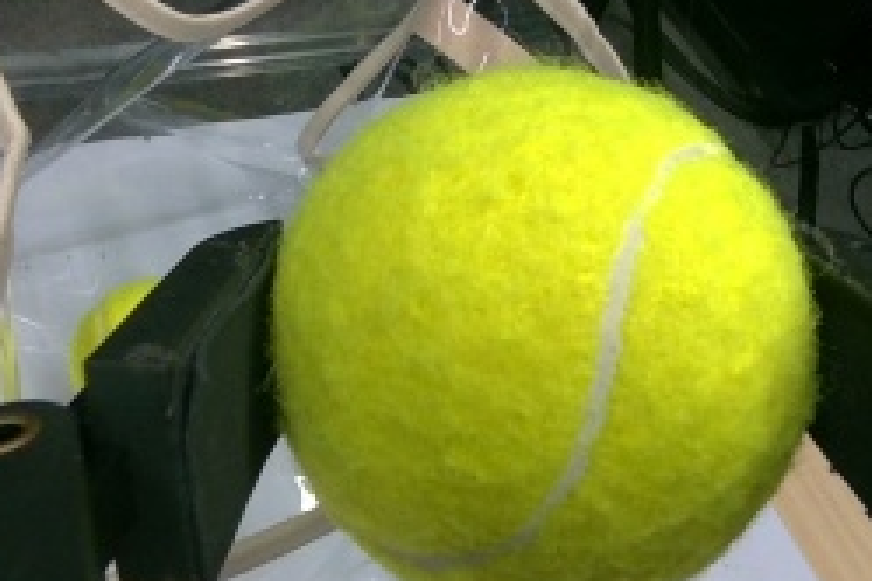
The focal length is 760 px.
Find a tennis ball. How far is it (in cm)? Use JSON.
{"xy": [544, 302], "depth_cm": 6.9}
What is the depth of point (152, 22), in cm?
23.6
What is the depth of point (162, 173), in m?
0.412
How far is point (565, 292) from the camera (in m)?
0.069
